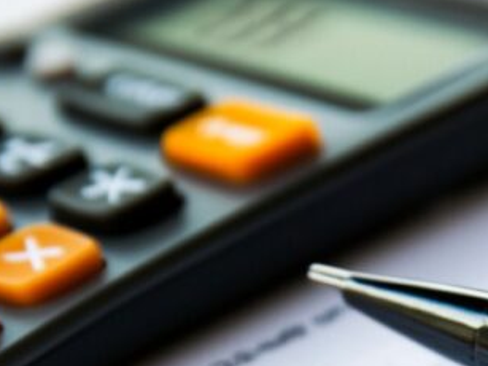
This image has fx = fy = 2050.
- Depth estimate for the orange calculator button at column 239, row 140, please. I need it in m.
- approximately 0.231 meters
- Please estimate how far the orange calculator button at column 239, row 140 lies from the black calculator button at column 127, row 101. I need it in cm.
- approximately 2.1 centimeters
